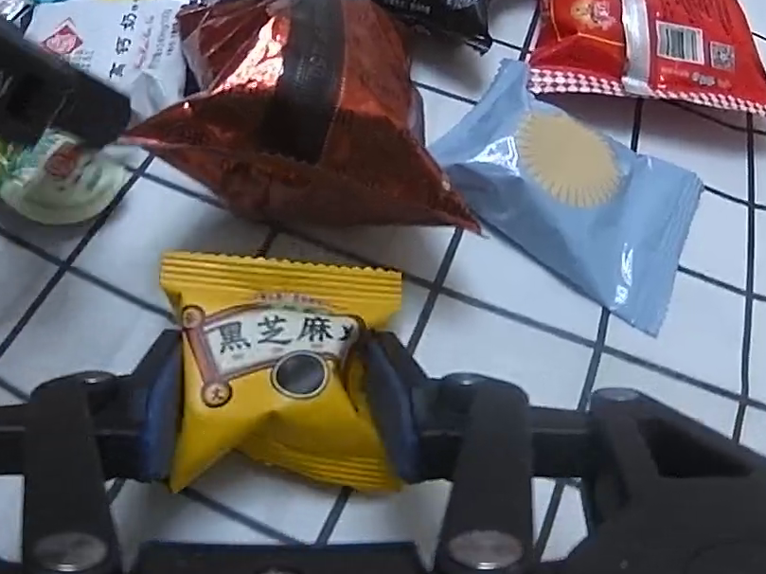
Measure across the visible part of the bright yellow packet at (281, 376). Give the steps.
Physical span ≈ 4.4 cm
Opposite edges: (281, 260), (281, 466)
Span in pixels = 466 - 260 = 206 px
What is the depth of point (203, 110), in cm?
16.3
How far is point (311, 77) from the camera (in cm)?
16.5
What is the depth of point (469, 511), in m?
0.063
